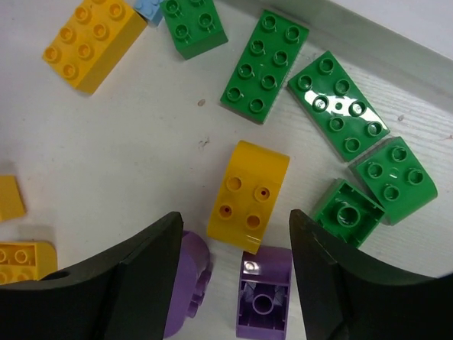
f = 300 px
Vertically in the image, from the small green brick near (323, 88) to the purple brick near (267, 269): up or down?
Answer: down
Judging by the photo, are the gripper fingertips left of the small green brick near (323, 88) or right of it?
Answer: left
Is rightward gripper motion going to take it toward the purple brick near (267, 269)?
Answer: yep
